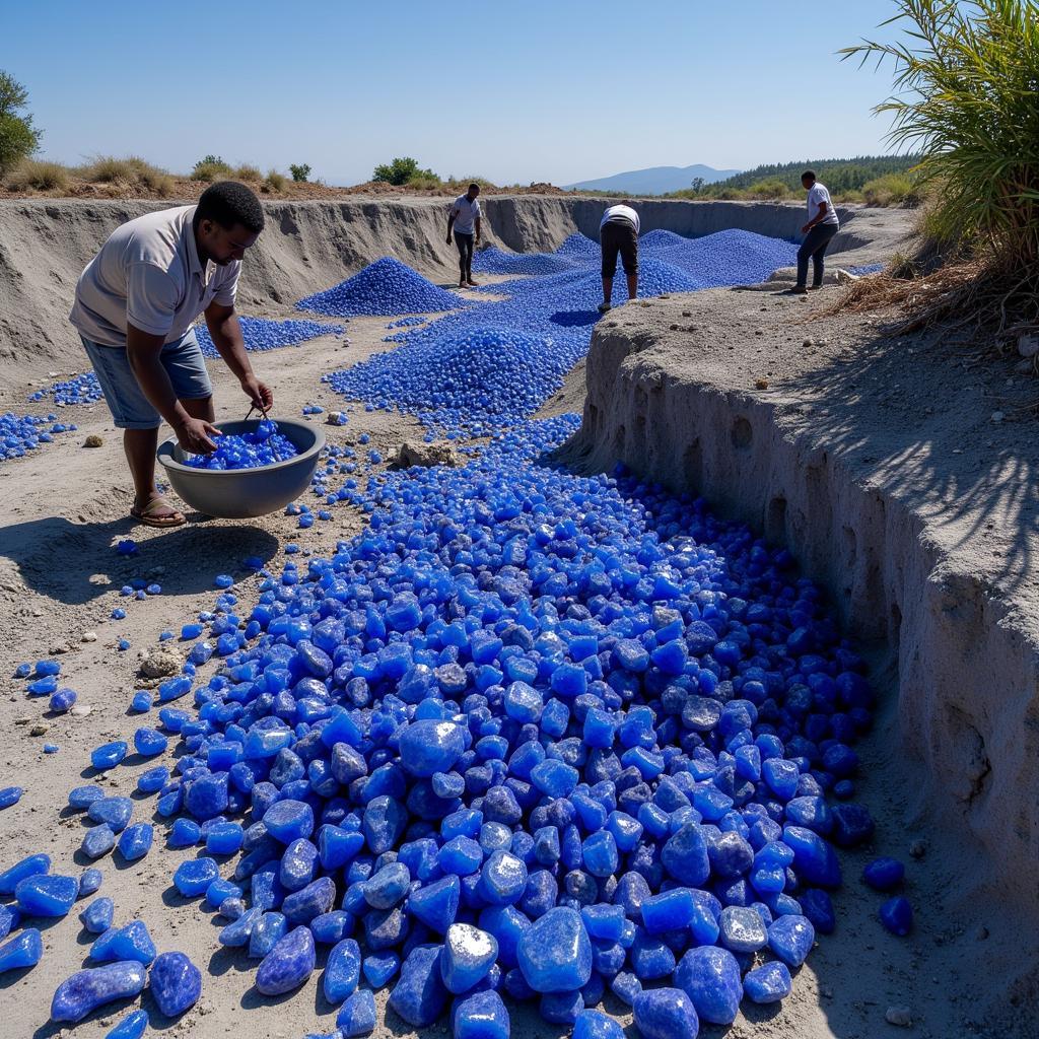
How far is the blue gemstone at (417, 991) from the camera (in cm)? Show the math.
Edges: (440, 945), (406, 1026)
Actual size: about 20.0 cm
Size in pixels = sqrt((440 - 406)^2 + (1026 - 945)^2) = 88 px
Focal length: about 780 px
Depth = focal length * actual size / size in pixels = 780 * 20.0 / 88 = 177.3 cm
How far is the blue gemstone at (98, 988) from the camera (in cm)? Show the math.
Edges: (50, 1011), (145, 968)
Actual size: about 24.2 cm
Size in pixels = sqrt((145 - 50)^2 + (1011 - 968)^2) = 104 px
Depth = focal length * actual size / size in pixels = 780 * 24.2 / 104 = 181.5 cm
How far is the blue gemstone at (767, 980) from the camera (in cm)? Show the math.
Edges: (742, 982), (792, 982)
Actual size: about 11.1 cm
Size in pixels = 792 - 742 = 50 px
Depth = focal length * actual size / size in pixels = 780 * 11.1 / 50 = 173.2 cm
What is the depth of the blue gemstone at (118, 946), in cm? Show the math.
Edges: (89, 951), (156, 953)
Actual size: about 16.5 cm
Size in pixels = sqrt((156 - 89)^2 + (953 - 951)^2) = 67 px
Depth = focal length * actual size / size in pixels = 780 * 16.5 / 67 = 192.1 cm
